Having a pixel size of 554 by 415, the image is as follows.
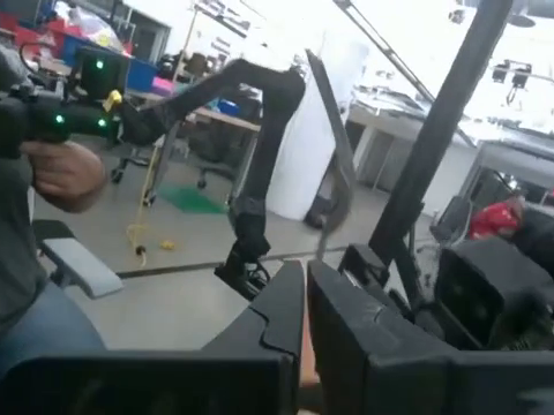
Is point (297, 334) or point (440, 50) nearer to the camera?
point (297, 334)

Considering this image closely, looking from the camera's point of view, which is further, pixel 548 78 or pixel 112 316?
pixel 548 78

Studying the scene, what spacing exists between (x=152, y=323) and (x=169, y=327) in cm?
9.7

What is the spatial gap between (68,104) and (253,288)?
0.459 m

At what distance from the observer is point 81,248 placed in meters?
1.051

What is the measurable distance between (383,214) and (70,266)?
800 millimetres

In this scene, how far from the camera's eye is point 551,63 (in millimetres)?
4030

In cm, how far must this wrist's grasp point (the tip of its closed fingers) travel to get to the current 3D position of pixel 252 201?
59.0

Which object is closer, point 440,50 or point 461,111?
point 461,111

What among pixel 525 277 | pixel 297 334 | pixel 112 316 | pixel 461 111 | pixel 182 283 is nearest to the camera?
pixel 297 334

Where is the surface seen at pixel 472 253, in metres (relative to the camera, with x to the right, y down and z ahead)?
(0.117, 0.027, 0.227)

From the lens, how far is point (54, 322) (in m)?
0.763

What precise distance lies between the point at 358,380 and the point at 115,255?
2939 mm

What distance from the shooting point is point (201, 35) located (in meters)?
4.560

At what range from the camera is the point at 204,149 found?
571.1cm

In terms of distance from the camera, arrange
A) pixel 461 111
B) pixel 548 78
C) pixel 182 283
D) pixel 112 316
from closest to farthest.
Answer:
pixel 461 111
pixel 112 316
pixel 182 283
pixel 548 78

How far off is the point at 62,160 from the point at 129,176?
422.4cm

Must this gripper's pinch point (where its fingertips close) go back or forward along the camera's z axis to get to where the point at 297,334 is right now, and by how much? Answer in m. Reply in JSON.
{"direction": "back", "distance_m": 0.044}

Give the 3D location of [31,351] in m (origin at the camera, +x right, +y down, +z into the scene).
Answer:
(-0.468, 0.274, 0.697)

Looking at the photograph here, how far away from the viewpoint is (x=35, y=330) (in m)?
0.723

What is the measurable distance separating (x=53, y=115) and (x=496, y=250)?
0.558 metres

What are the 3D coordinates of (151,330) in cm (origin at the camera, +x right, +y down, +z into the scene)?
(-71.5, 70.0, 211.7)

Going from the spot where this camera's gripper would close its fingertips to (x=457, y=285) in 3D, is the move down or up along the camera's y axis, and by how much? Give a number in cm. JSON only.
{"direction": "down", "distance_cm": 2.8}

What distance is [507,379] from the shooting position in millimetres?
36

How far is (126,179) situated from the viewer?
4390 mm

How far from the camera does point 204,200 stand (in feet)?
15.478

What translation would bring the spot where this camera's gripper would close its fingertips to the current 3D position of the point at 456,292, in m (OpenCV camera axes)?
(0.102, 0.033, 0.123)
